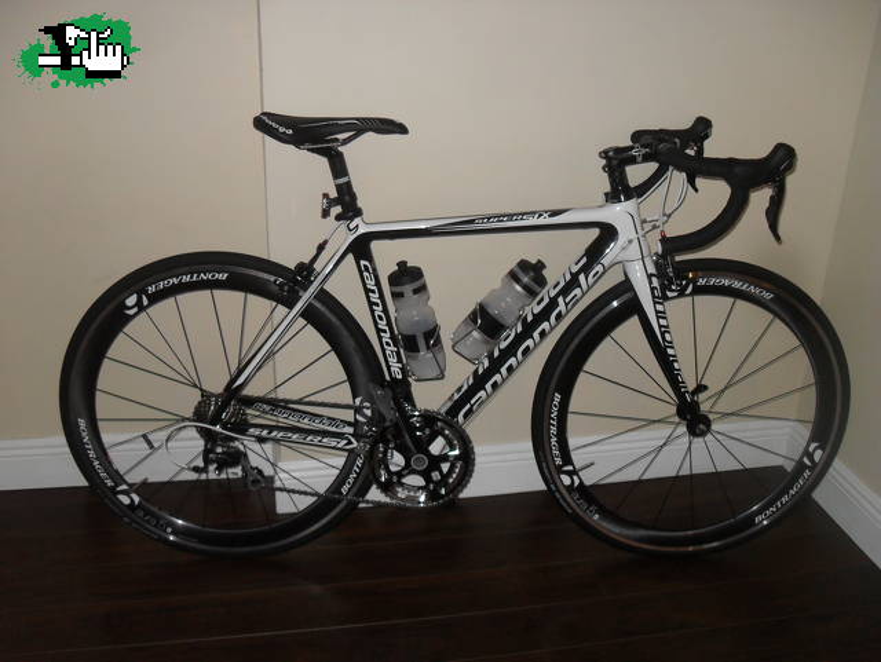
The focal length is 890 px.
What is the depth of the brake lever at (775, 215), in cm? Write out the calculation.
Endpoints: (781, 178), (776, 242)
True span ≈ 10.9 cm
Apparent span = √((781 − 776)² + (242 − 178)²) = 64 px
Depth = focal length × true span / apparent span = 890 × 10.9 / 64 = 151.6 cm
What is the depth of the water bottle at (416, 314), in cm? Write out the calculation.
Endpoints: (399, 261), (433, 381)
True span ≈ 24.8 cm
Apparent span = √((433 − 399)² + (381 − 261)²) = 125 px
Depth = focal length × true span / apparent span = 890 × 24.8 / 125 = 176.6 cm
